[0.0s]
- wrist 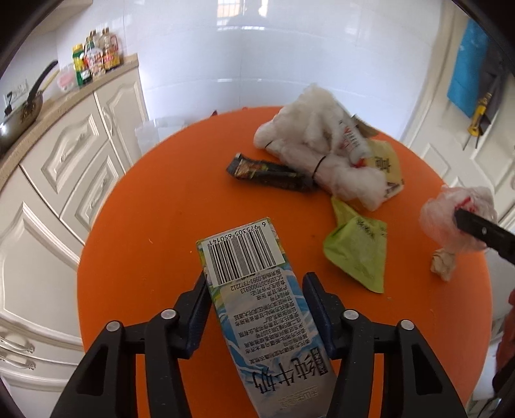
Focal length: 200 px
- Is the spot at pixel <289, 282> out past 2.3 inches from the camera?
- yes
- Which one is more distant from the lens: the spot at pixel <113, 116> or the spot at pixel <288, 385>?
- the spot at pixel <113, 116>
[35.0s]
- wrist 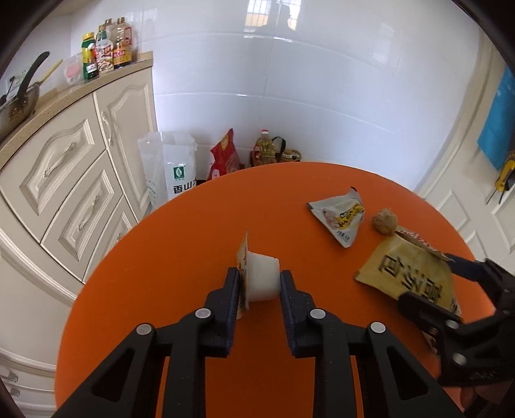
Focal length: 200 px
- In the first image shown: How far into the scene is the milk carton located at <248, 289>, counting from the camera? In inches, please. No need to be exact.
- about 3 inches
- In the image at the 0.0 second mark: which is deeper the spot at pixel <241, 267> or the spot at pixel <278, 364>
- the spot at pixel <241, 267>
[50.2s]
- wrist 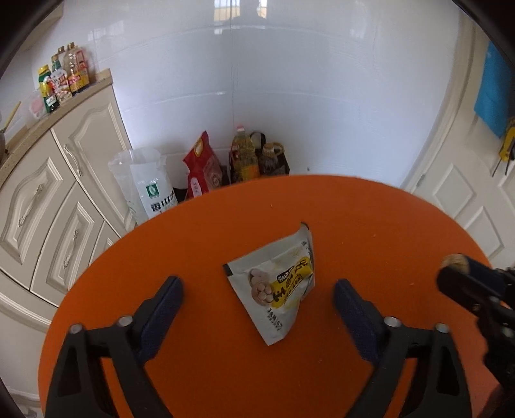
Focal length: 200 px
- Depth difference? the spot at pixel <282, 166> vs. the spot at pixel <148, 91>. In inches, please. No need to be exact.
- about 12 inches
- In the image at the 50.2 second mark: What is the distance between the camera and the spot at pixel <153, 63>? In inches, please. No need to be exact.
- about 23 inches
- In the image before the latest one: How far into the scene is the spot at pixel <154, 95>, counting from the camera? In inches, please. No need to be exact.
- about 25 inches
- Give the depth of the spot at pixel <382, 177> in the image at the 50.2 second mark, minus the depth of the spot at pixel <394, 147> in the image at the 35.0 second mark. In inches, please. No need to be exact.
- 18 inches
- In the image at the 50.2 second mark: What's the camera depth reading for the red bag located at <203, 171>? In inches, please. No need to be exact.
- about 36 inches
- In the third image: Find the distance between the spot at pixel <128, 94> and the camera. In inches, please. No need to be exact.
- about 26 inches
